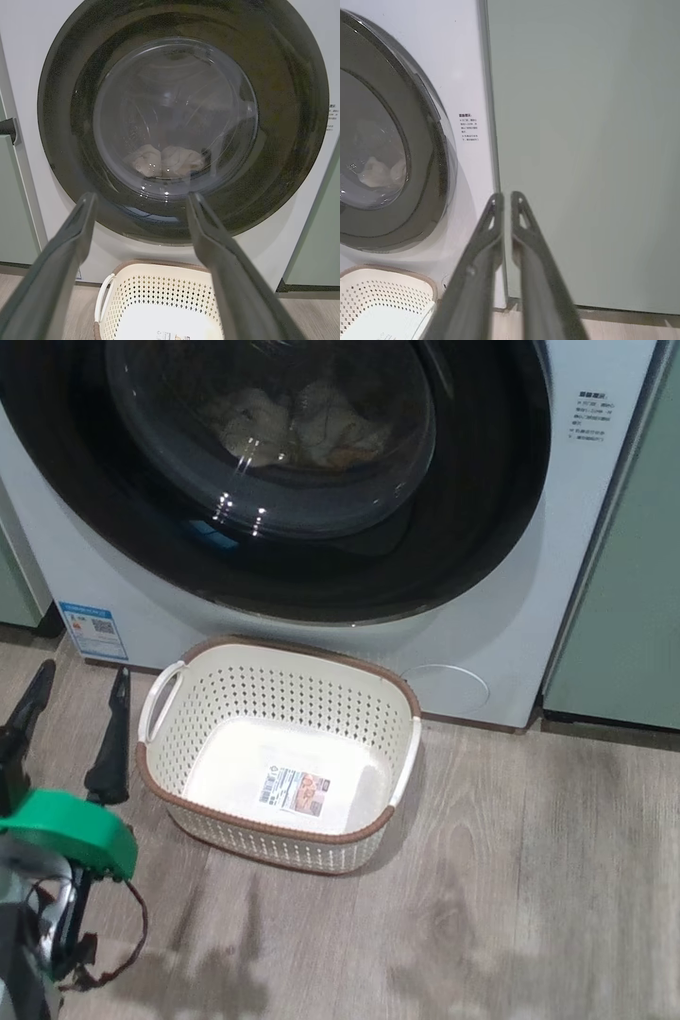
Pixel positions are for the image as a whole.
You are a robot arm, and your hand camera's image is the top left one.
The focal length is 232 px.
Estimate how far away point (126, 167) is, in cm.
48.6
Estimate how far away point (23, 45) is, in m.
0.370
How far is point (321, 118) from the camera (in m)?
0.331
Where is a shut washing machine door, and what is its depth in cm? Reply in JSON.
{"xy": [183, 128], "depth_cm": 43.1}
